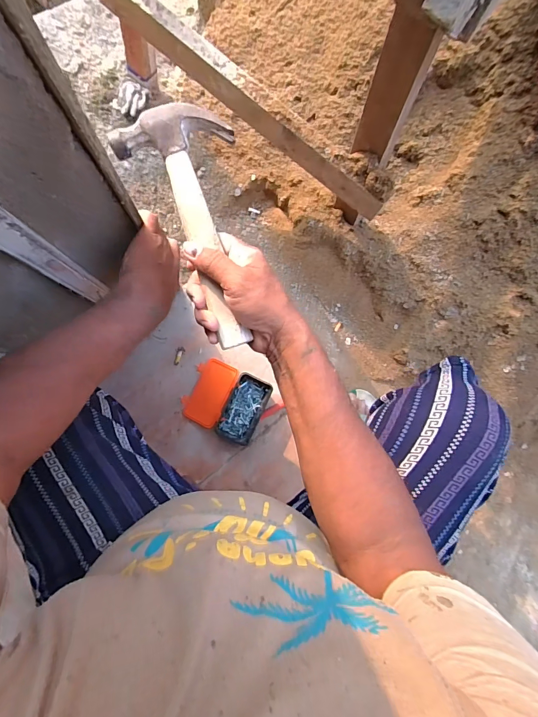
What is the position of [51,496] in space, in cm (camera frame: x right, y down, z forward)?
(-26.8, 16.9, 44.5)

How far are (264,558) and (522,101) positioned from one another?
842 millimetres

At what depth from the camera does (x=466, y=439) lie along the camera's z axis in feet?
1.215

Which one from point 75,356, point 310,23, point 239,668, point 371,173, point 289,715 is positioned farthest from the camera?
point 310,23

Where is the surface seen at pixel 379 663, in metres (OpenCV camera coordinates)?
(0.062, 0.172, 0.205)

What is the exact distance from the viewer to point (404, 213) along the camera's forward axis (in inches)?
30.75

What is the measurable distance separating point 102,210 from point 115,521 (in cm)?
38.0

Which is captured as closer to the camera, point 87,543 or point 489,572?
point 87,543

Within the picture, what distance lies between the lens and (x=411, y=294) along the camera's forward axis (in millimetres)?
800

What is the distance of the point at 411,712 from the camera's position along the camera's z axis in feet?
0.589

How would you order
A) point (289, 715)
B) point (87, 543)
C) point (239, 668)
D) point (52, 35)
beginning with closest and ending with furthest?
point (289, 715), point (239, 668), point (87, 543), point (52, 35)

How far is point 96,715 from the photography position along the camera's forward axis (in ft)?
0.564

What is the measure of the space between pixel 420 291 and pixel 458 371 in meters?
0.408

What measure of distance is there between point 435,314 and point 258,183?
1.669 feet

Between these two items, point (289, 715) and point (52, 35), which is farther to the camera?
point (52, 35)

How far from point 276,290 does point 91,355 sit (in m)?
0.199

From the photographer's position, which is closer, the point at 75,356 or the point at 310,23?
the point at 75,356

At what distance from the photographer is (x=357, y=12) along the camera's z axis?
71.9 cm

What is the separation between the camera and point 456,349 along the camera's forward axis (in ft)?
2.679

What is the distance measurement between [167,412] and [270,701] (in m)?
0.665

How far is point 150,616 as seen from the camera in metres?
0.225

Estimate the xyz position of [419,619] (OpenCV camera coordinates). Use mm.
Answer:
(107, 185, 256)

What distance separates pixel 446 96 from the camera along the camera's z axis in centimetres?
70.5
